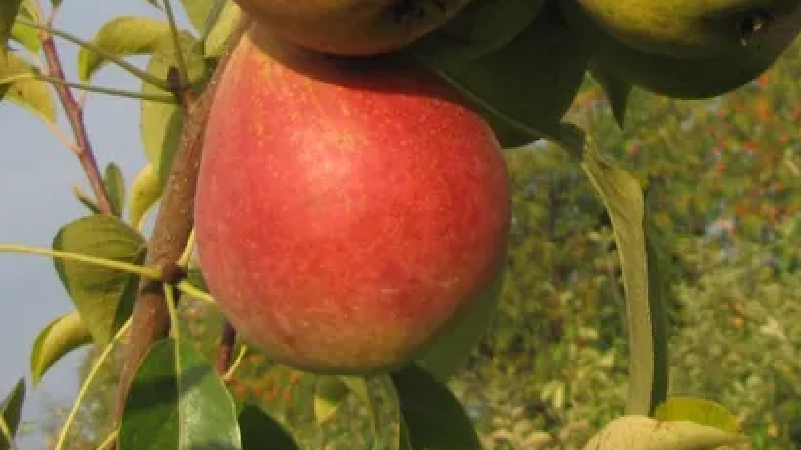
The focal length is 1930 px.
How wide does the lower red pear at <344, 209> measure?

about 0.061 m

please estimate depth for the lower red pear at <344, 209>

about 0.366 m

